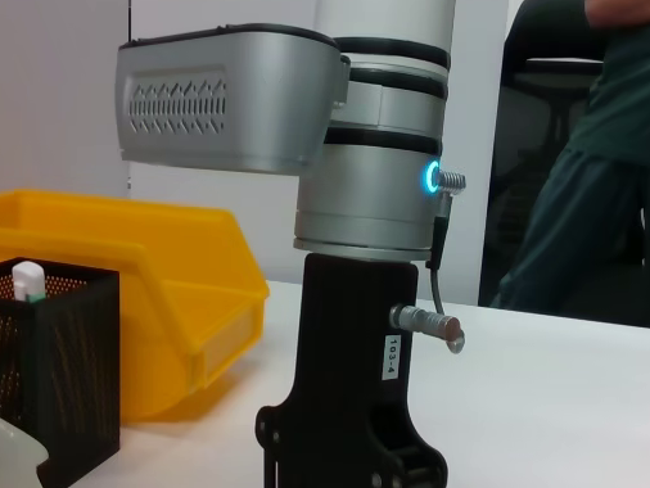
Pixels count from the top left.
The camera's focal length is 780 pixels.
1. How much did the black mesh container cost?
I can't tell its price from the photo.
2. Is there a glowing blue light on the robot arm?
Yes, a blue ring.
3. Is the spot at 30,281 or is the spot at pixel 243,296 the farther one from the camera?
The spot at pixel 243,296.
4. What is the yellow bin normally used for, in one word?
Storage
